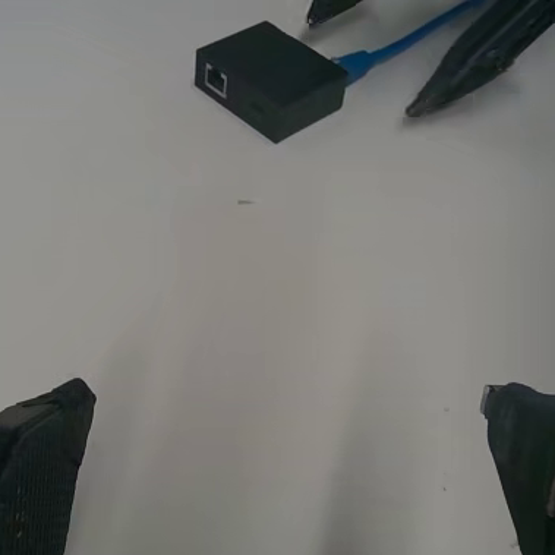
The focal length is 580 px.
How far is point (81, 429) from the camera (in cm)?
9.8
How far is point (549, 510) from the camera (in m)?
0.079
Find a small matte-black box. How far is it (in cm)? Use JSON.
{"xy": [265, 76], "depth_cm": 24.6}
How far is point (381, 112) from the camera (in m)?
0.264
